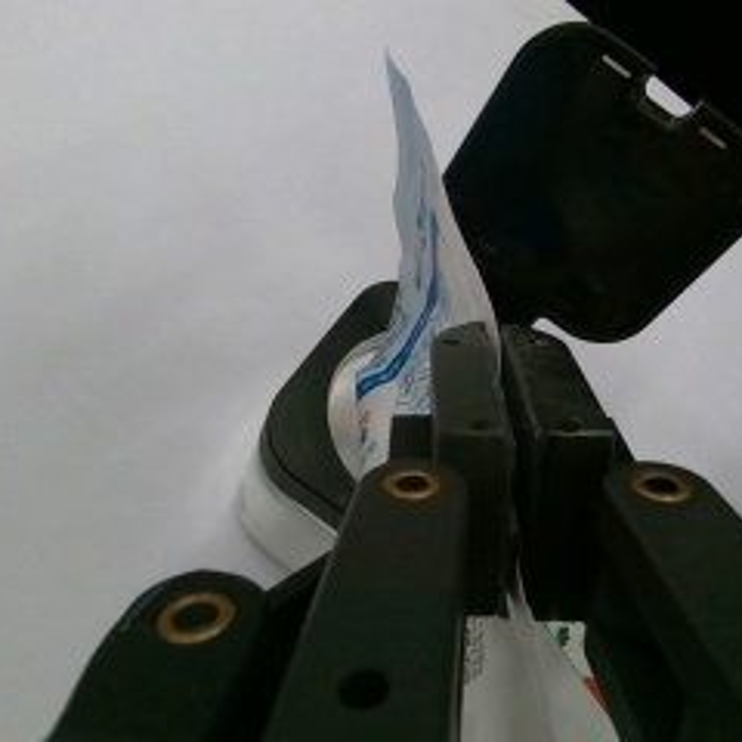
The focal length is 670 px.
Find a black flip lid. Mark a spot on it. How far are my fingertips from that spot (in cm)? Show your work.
Where the fingertips would meet: pixel (486, 383), depth ≈ 11.2 cm
Black flip lid: pixel (607, 193), depth ≈ 17.6 cm
Forward = object depth - fingertip depth = 17.6 - 11.2 = 6.4 cm
Right of the fingertips ≈ 3.8 cm
Down from the fingertips ≈ -4.9 cm
Distance = √(forward² + right² + down²) = √(6.4² + 3.8² + (-4.9)²) = 8.9 cm
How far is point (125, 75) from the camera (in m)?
0.30
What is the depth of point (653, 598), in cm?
6.3
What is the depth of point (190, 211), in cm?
28.4
